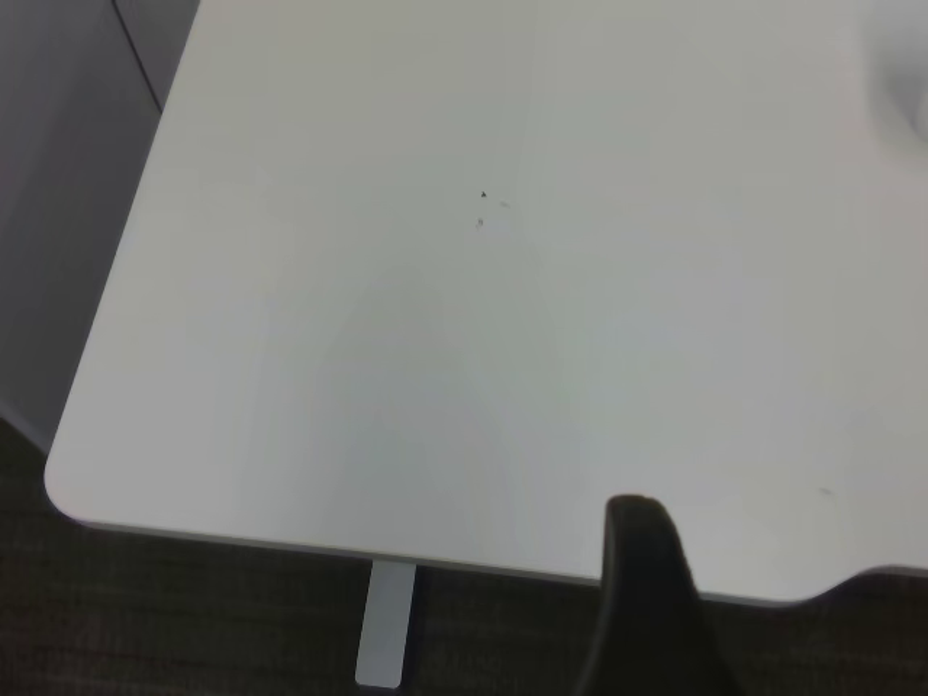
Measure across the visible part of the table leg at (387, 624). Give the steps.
True size ≈ 6.4 cm
Edge pixels: (365, 621), (406, 627)
Size in the image = sqrt((406 - 365)^2 + (627 - 621)^2) = 41 px
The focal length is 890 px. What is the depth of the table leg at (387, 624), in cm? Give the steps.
Distance from the camera = focal length * true size / size in the image = 890 * 6.4 / 41 = 138.9 cm
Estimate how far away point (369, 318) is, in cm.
53.6
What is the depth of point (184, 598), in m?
1.416
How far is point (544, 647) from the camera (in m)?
1.369
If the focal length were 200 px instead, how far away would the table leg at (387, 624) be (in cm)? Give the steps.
Distance from the camera = focal length * true size / size in the image = 200 * 6.4 / 41 = 31.2 cm
